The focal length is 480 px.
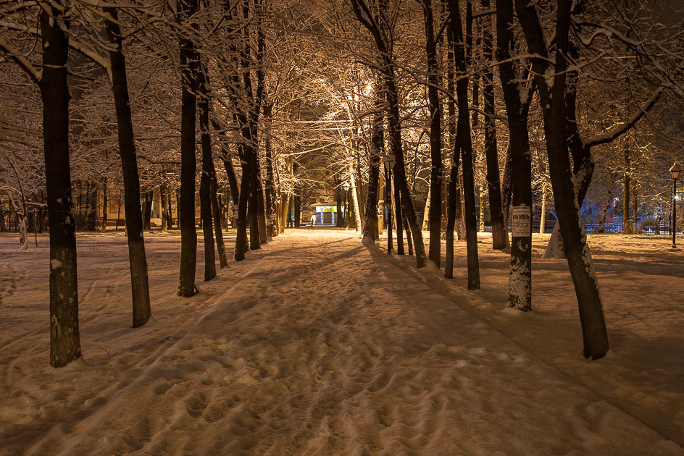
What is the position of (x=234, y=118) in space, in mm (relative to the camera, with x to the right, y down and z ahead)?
(-4161, -4244, 18513)

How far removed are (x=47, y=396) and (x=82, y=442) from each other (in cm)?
145

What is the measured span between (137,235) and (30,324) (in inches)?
103

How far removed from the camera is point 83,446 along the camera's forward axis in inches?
143

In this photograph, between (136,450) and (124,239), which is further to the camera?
(124,239)

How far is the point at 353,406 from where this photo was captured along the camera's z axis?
447 centimetres

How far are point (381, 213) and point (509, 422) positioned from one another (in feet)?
83.6

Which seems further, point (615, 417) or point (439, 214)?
point (439, 214)

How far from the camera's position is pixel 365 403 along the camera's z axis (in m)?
4.49

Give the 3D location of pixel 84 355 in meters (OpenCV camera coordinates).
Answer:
(-3.36, 1.66, 6.24)

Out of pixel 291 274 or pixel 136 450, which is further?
pixel 291 274

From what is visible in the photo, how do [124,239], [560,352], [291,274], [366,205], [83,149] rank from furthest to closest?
[124,239], [366,205], [83,149], [291,274], [560,352]

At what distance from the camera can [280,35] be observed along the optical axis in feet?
70.3

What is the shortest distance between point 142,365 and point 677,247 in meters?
24.1

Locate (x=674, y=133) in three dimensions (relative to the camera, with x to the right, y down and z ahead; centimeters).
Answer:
(889, -253, 1291)

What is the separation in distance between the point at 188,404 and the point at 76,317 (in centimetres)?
223

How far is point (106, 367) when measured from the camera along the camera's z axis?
18.7 feet

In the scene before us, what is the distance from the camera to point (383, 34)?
14302 mm

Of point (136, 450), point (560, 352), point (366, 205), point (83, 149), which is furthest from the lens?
point (366, 205)

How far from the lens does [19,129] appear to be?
461 inches

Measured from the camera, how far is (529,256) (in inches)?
307

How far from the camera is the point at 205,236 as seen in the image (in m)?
12.9

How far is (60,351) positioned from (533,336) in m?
6.07
